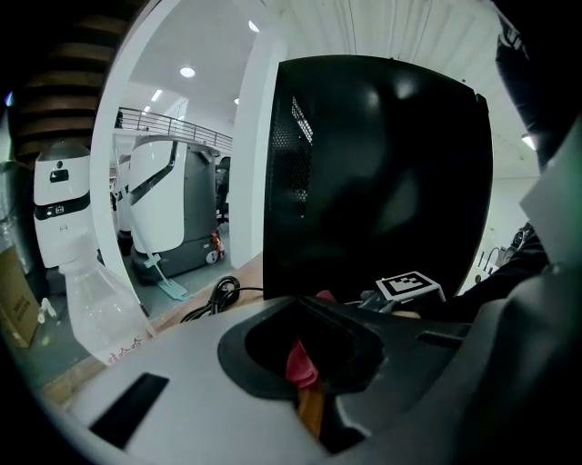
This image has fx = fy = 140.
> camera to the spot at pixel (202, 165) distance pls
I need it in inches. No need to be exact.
Roughly 37 inches from the viewpoint.
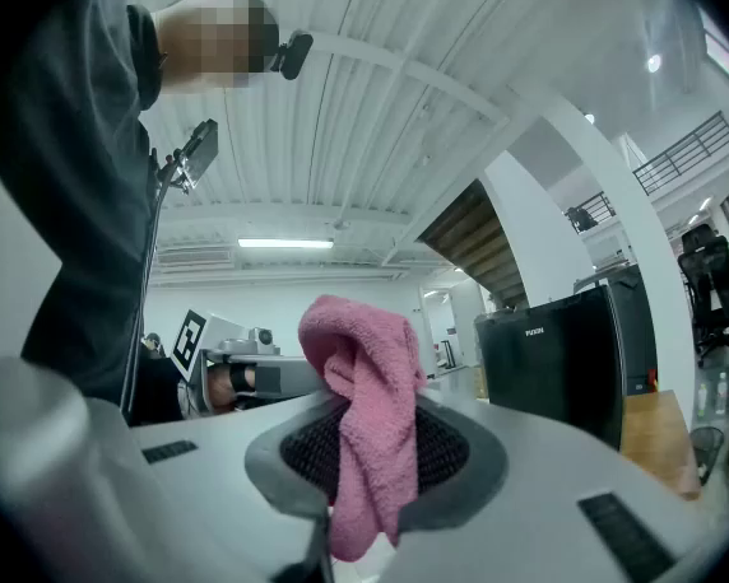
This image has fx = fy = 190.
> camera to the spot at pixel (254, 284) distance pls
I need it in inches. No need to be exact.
Roughly 130 inches from the viewpoint.
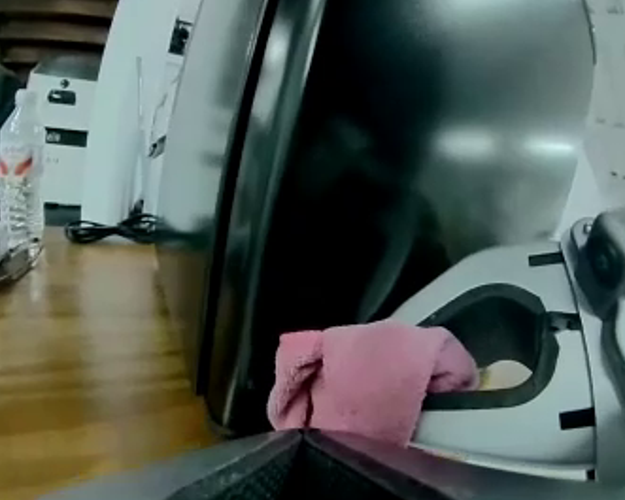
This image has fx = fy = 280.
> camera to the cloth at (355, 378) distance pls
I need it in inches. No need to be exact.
Roughly 4 inches from the viewpoint.
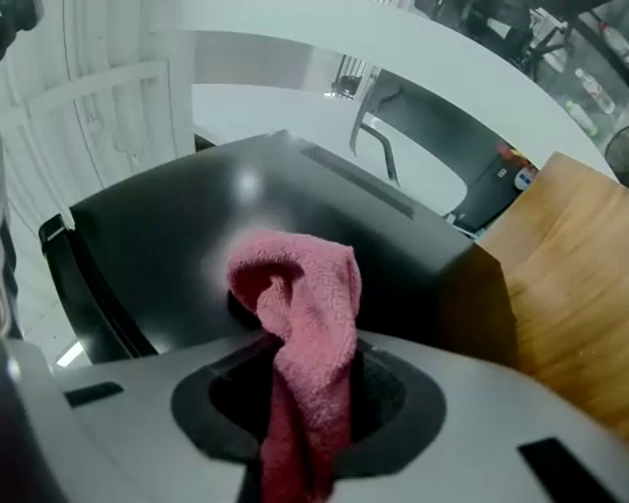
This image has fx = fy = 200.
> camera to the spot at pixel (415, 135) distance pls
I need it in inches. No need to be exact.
Roughly 38 inches from the viewpoint.
